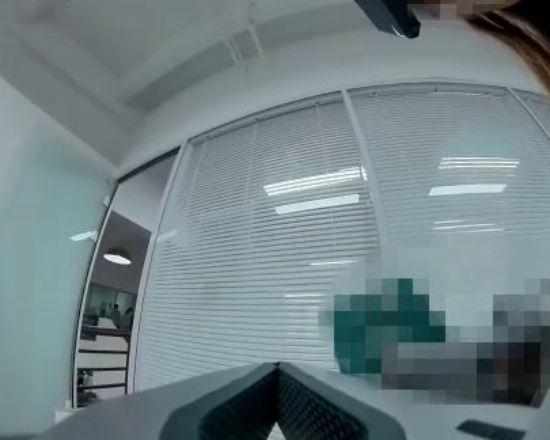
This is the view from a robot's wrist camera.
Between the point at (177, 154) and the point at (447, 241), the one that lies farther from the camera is the point at (177, 154).
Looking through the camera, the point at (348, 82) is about 1.16 metres away.
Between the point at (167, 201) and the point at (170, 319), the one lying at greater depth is the point at (167, 201).
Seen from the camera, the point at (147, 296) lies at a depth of 0.87 metres.
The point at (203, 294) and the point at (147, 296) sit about 0.35 metres from each other.
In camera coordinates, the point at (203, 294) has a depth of 0.79 metres.
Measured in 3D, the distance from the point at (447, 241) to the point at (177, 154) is 1.70 metres.
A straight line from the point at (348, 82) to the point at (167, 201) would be 1.30 metres long.
